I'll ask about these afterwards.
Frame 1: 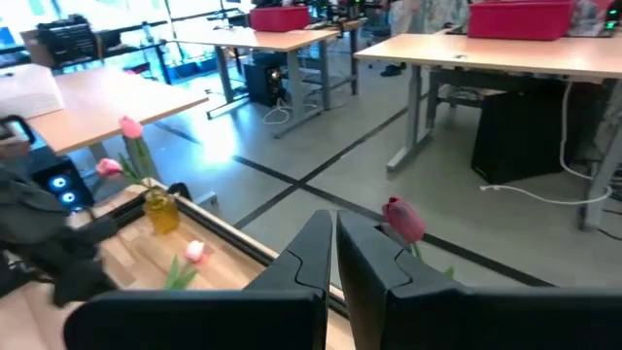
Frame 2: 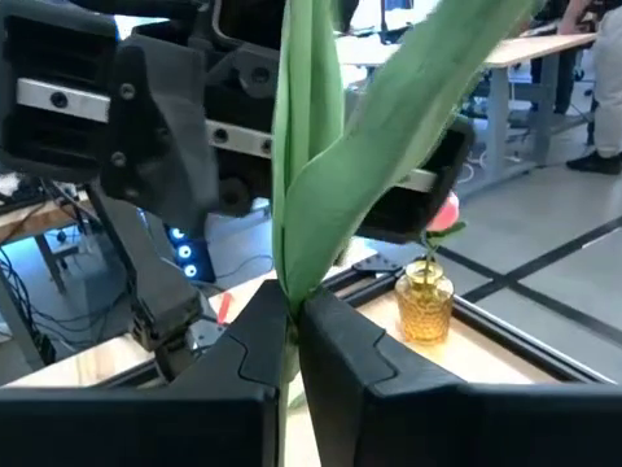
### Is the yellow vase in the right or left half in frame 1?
left

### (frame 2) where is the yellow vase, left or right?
right

